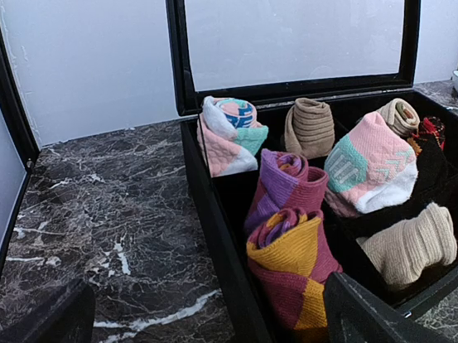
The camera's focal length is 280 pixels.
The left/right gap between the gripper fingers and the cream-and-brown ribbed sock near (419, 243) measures 5 inches right.
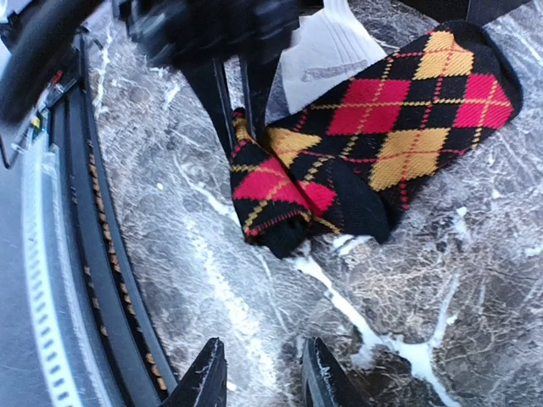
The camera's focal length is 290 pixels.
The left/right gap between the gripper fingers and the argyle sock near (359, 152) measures 2 inches right.
